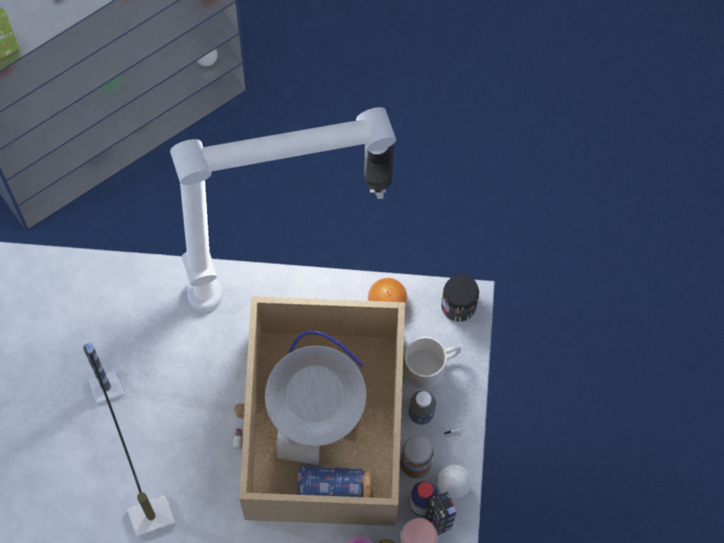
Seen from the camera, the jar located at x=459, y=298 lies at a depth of 13.3 feet.
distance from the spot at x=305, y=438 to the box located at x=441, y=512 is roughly 1.0 feet
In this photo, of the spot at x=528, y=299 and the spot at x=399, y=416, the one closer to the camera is the spot at x=399, y=416.
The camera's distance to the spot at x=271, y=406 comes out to 12.9 feet.
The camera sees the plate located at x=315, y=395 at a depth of 13.0 feet.
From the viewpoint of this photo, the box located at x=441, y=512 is 12.6 feet away.
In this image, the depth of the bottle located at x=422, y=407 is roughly 13.2 feet.
